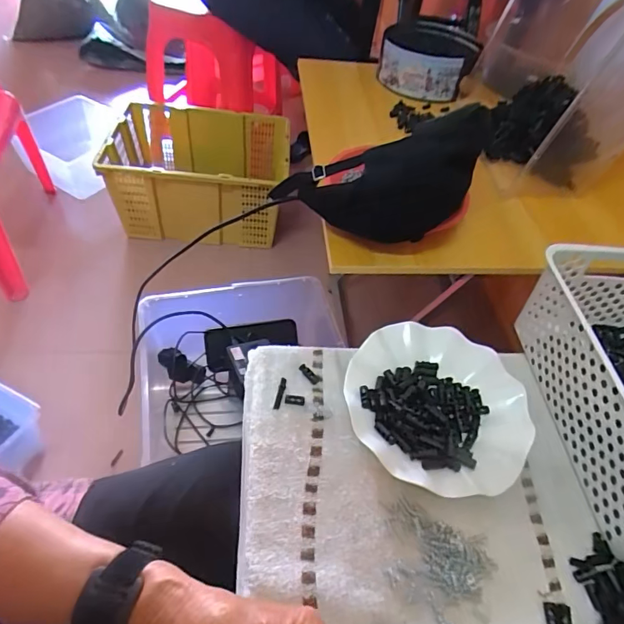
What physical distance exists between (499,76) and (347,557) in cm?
99.0

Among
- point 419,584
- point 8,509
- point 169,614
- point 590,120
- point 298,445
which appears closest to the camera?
point 169,614

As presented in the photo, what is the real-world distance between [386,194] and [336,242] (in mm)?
89

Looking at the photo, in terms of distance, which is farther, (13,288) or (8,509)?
(13,288)

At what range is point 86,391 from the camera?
106.3 centimetres

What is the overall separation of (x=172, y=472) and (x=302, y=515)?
16.4 cm

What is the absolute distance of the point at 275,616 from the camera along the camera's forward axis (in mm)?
270

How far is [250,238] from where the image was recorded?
1300 mm

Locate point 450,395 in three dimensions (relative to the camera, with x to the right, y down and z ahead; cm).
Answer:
(14.3, 8.6, 45.8)

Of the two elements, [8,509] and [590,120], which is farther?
[590,120]

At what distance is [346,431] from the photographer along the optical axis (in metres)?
0.430

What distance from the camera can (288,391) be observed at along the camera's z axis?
450 mm

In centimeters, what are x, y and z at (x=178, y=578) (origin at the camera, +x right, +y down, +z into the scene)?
(-8.5, 16.9, 28.1)

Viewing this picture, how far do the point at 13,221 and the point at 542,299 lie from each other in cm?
153.3

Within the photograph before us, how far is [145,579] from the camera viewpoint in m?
0.280

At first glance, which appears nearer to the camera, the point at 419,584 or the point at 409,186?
the point at 419,584

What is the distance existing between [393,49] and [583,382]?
70.1 centimetres

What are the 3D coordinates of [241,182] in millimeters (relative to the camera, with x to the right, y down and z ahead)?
(-181, -331, 1133)

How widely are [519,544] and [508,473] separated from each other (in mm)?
58

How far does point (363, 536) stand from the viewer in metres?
0.373

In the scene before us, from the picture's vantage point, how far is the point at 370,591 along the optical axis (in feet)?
1.136

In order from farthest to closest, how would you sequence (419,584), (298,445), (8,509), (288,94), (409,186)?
(288,94)
(409,186)
(298,445)
(419,584)
(8,509)

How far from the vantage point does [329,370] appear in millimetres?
475
